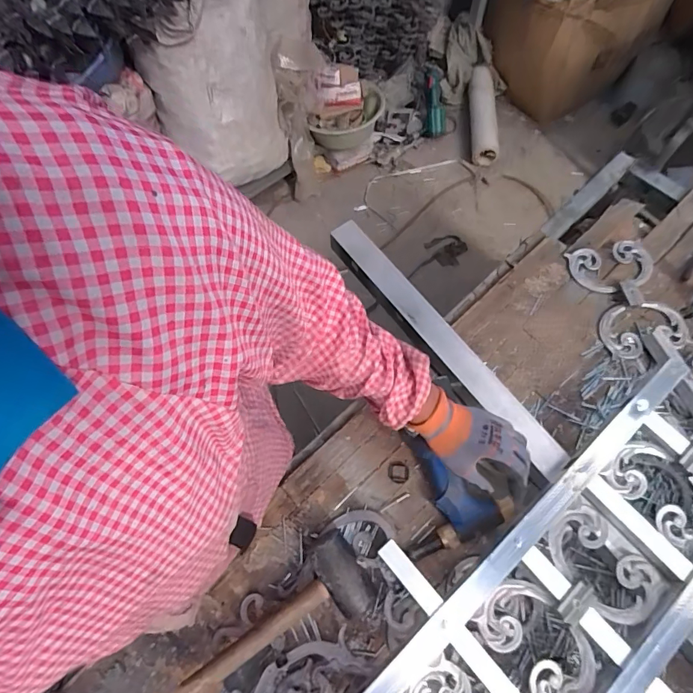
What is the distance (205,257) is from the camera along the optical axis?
0.215 meters

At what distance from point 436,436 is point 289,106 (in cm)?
145.7

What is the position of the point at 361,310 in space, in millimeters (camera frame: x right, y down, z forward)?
(17, -41, 491)

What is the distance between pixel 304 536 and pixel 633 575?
0.452 m

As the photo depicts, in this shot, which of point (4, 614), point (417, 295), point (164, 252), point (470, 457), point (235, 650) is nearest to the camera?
point (164, 252)

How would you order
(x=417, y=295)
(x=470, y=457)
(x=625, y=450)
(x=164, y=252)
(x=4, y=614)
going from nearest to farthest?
(x=164, y=252), (x=4, y=614), (x=470, y=457), (x=625, y=450), (x=417, y=295)

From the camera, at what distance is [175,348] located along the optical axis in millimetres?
214

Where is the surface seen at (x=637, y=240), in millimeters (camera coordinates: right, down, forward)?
(563, -205, 847)

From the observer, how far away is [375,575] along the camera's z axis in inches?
25.06

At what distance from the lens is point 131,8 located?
3.651ft

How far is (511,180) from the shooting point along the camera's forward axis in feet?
5.865

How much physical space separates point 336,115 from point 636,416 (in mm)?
1455

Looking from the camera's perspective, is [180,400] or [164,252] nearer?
[164,252]

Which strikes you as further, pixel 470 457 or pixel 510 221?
pixel 510 221

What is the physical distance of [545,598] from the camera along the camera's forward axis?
0.559 meters

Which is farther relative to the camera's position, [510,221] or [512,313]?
[510,221]

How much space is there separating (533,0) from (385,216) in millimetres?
930

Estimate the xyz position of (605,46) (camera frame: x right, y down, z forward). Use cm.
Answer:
(98.0, -113.5, 165.7)

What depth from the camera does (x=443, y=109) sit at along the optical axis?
1.928 meters

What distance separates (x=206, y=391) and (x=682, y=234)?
0.991 metres

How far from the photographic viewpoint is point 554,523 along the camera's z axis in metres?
0.581

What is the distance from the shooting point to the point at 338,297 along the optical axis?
441mm

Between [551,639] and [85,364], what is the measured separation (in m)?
0.709
